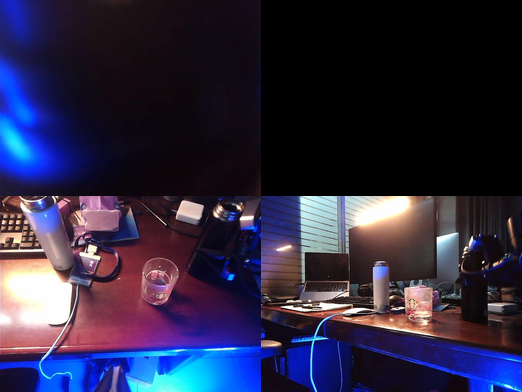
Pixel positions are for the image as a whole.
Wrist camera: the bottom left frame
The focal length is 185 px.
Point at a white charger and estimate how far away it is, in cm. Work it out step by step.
Pixel: (189, 211)
Edge pixels: (178, 209), (202, 215)
Apparent size = √((202 − 178)² + (215 − 209)²) = 25 px
Real size ≈ 7.9 cm
Distance = focal length × real size / apparent size = 185 × 7.9 / 25 = 58.5 cm
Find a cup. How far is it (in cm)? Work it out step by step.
Pixel: (160, 280)
Edge pixels: (148, 303), (166, 258)
Apparent size = √((166 − 148)² + (303 − 258)²) = 48 px
Real size ≈ 11.3 cm
Distance = focal length × real size / apparent size = 185 × 11.3 / 48 = 43.6 cm
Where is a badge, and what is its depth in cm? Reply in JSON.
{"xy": [85, 267], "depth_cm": 50.6}
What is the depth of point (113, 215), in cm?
50.5
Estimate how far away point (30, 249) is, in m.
0.51
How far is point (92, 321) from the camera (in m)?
0.44
